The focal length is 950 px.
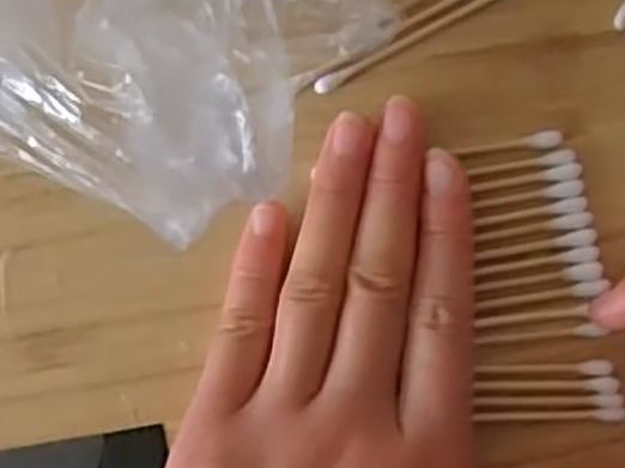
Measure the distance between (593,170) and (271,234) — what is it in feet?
0.306

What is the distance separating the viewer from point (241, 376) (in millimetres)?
254

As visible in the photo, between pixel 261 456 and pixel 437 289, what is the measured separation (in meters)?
0.063

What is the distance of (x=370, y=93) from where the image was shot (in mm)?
270

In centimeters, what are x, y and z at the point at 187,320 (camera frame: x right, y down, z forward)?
(-3.5, 2.4, 27.2)

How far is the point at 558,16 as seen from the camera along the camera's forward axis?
27.0cm

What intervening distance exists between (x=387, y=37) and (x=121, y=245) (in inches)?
3.77

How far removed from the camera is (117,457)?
0.272 m

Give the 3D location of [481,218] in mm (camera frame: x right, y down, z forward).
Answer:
(48, -4, 265)

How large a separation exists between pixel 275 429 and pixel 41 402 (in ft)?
0.232

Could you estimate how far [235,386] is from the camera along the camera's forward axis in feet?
0.830

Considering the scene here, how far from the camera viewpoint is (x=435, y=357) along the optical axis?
0.246m

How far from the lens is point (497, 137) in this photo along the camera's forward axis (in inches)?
10.53

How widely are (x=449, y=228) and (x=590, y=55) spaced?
0.223ft

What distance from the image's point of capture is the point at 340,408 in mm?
246

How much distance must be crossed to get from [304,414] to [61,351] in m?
0.074

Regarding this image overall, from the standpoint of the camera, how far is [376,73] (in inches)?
10.64

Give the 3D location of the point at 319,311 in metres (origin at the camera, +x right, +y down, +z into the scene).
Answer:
(0.002, 0.020, 0.250)
